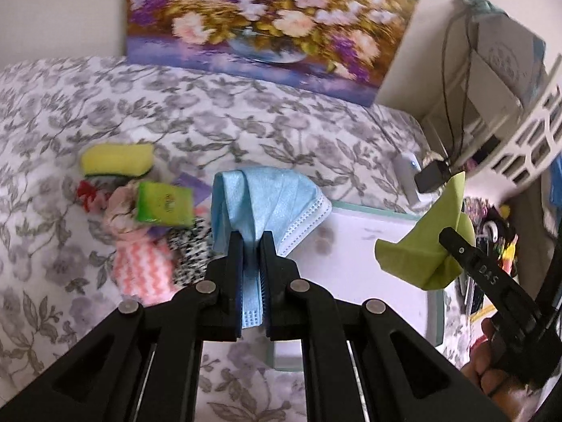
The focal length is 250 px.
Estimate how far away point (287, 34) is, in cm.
42.9
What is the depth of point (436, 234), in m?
0.183
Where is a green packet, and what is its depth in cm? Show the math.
Location: (164, 202)
Edge pixels: (164, 227), (167, 183)
Apparent span = √((167 - 164)² + (227 - 183)²) = 44 px
Real span ≈ 4.8 cm
Depth = focal length · real span / apparent span = 250 · 4.8 / 44 = 27.3 cm
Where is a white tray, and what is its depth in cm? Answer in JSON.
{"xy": [373, 213], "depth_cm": 34.7}
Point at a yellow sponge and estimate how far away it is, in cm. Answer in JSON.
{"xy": [118, 160], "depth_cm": 28.2}
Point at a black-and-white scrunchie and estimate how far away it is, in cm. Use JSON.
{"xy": [190, 253], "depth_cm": 25.1}
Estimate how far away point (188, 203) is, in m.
0.269
